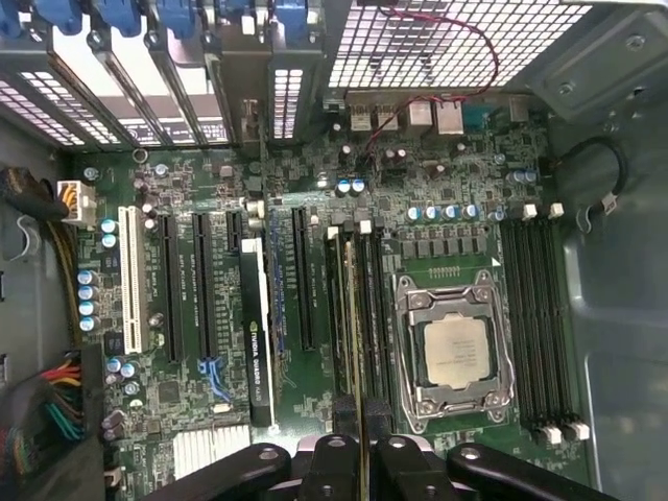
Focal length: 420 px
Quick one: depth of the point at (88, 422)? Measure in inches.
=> Around 8.7 inches.
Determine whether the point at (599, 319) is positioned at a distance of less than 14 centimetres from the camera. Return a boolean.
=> False
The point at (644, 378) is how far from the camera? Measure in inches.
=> Around 9.4 inches.
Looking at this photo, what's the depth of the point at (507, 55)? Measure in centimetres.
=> Around 21.7 centimetres.
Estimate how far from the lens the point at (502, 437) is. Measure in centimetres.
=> Around 27.6 centimetres.
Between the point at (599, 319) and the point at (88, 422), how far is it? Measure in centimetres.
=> Around 31.4 centimetres.
